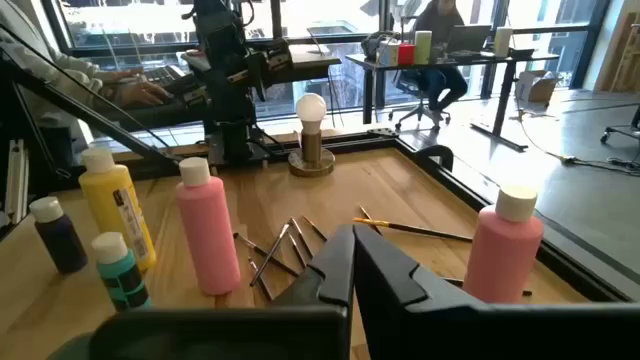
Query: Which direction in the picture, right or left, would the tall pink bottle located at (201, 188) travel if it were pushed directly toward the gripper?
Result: right
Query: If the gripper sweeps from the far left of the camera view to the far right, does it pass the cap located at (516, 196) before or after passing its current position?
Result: after
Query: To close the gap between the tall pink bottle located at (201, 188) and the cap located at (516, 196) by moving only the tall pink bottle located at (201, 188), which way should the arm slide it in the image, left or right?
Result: right
